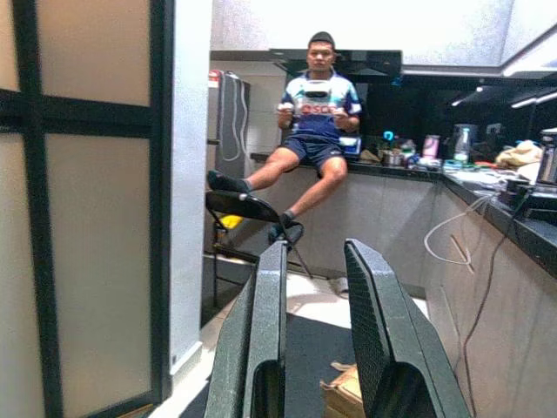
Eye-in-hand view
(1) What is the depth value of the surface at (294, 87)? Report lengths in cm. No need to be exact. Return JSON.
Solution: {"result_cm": 197}
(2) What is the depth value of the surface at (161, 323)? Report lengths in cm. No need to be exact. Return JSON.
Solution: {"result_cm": 111}
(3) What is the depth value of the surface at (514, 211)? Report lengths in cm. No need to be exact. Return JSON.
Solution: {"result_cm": 84}
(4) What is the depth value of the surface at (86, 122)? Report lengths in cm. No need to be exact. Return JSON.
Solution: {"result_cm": 88}
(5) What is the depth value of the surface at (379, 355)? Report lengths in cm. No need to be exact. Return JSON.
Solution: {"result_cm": 7}
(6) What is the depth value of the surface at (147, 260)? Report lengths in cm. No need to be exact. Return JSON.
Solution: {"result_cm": 105}
